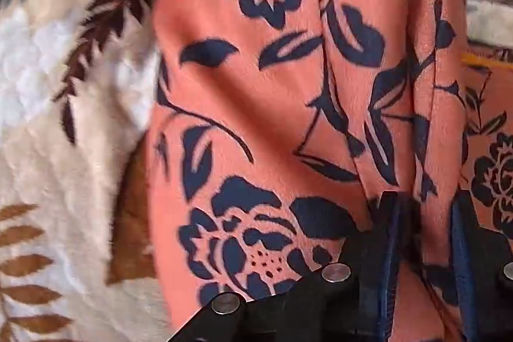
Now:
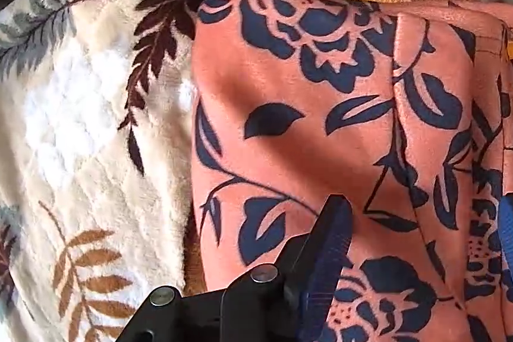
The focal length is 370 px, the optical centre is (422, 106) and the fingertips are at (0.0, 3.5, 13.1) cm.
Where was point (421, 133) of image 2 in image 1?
[346, 71]
